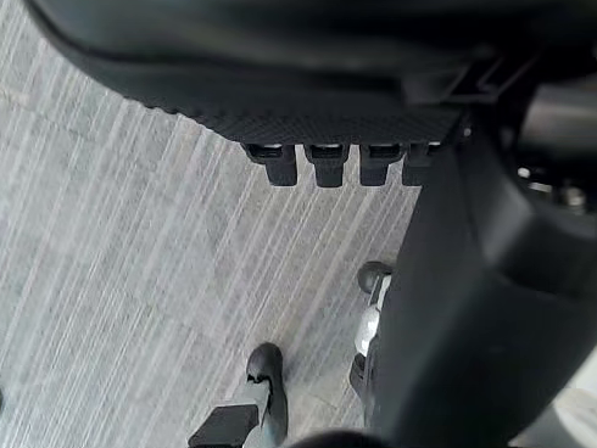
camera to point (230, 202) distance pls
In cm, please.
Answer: 67.4 cm
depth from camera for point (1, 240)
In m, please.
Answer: 0.783 m
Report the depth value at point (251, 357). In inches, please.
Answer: 26.0 in
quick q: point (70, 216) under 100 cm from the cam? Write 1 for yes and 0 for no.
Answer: 1
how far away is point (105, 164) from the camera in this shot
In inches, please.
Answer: 28.4 in
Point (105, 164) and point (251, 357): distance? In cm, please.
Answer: 44.2 cm
